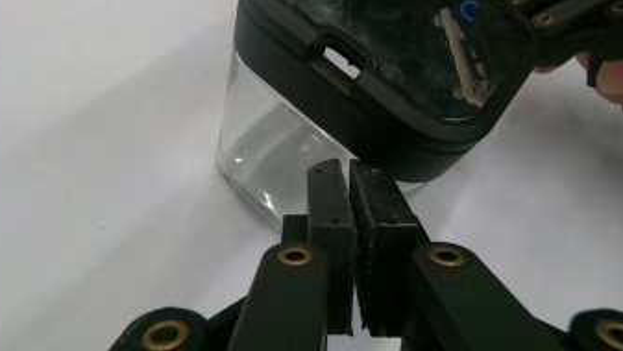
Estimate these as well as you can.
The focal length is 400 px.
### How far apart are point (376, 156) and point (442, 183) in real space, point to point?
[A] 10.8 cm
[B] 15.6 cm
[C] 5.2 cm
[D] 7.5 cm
A

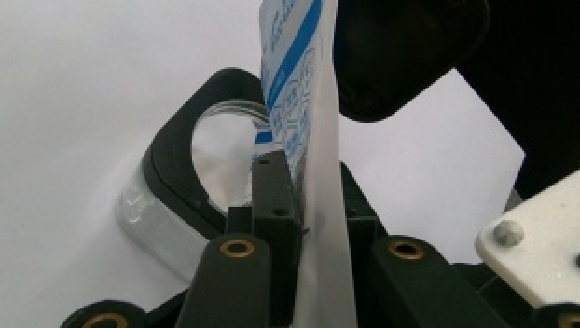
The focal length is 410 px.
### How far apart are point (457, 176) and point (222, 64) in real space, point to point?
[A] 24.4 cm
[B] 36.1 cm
A

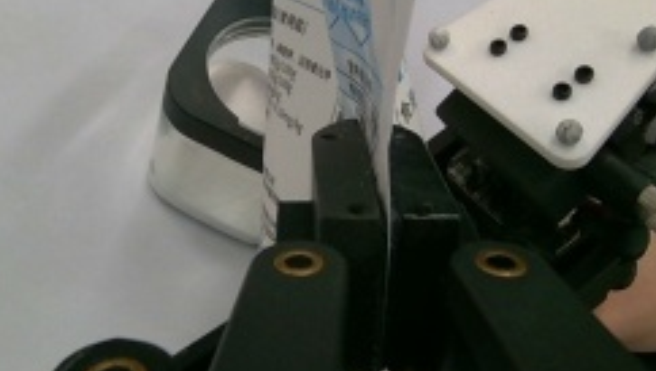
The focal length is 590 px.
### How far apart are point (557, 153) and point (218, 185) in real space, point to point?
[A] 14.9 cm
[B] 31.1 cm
A

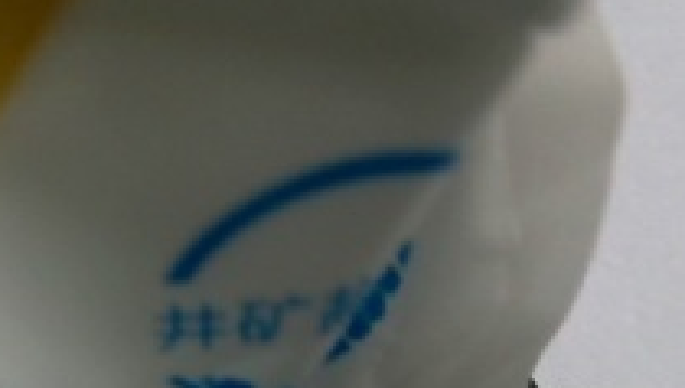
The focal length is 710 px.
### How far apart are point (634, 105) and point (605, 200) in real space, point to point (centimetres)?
2.7 cm

